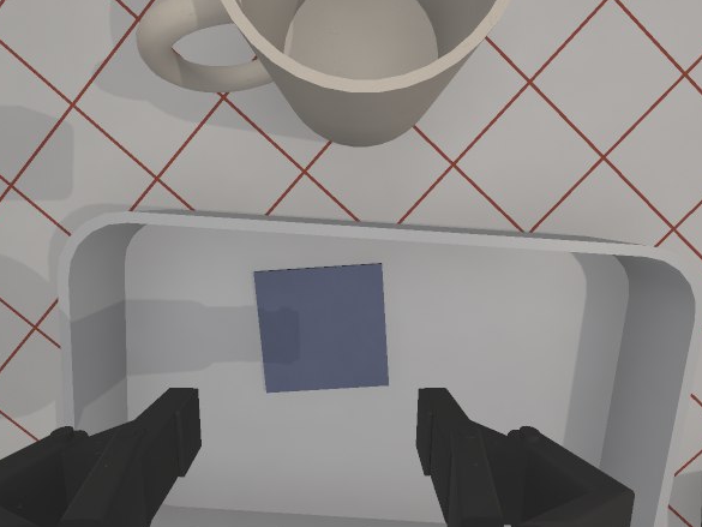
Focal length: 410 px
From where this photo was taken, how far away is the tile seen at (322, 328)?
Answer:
It's 21.0 cm away.
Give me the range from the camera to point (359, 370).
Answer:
I'd say 21.4 cm.
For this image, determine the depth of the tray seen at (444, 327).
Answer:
It's about 21.3 cm away.
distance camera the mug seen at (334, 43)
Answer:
19.2 cm from the camera.
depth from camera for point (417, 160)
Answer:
The camera is 20.3 cm from point (417, 160).
